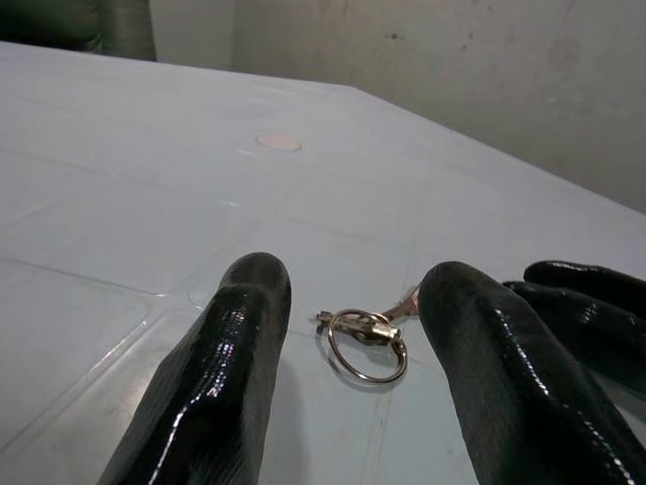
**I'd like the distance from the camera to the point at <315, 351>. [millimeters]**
The point at <315, 351> sits about 177 mm away.

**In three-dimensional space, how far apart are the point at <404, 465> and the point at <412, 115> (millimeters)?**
It comes to 749 mm.

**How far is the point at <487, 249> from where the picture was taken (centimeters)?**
Close to 30.9 cm.

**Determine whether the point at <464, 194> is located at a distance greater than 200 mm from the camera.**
yep

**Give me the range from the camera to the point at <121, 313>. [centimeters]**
Close to 17.6 cm.

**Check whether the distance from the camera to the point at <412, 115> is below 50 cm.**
nope

